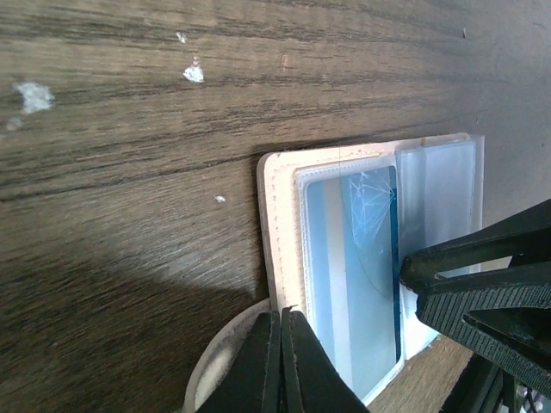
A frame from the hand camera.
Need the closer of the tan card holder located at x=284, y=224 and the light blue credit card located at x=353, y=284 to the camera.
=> tan card holder
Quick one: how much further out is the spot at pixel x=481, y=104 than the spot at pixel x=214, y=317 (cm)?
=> 14.4
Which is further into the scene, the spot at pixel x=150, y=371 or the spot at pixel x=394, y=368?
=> spot at pixel x=394, y=368
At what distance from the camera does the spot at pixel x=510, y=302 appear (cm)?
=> 11.2
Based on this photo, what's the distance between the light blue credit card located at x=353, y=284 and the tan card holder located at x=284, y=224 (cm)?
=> 4.1
